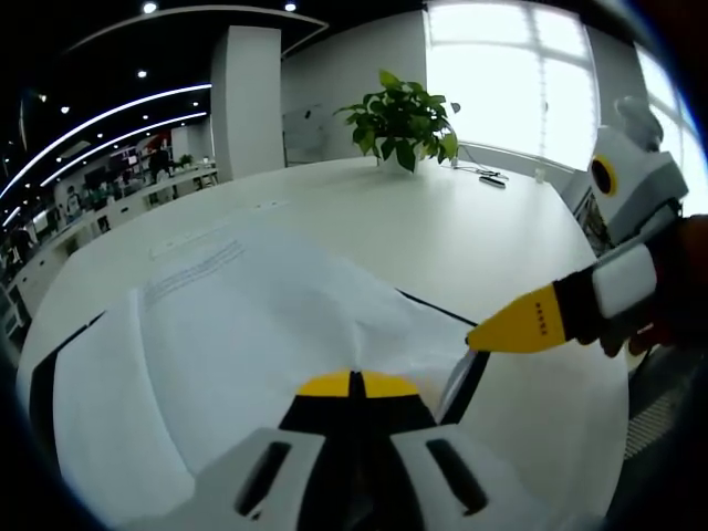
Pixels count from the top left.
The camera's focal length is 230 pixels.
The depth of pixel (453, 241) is 285 mm.
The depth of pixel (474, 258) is 249 mm.
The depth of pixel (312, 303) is 170 mm.
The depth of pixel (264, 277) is 204 mm.
